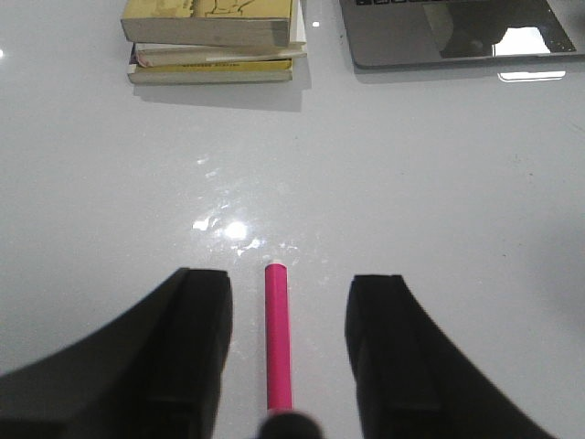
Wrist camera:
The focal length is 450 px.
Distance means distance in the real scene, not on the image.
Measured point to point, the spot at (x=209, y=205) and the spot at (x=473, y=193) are 8 inches apart.
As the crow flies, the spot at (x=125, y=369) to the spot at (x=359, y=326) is 2 inches.
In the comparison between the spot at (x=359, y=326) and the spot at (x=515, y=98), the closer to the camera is the spot at (x=359, y=326).
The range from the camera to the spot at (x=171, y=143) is 15 inches.
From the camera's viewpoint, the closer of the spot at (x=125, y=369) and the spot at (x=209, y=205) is the spot at (x=125, y=369).
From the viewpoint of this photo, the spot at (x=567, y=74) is 17 inches away.
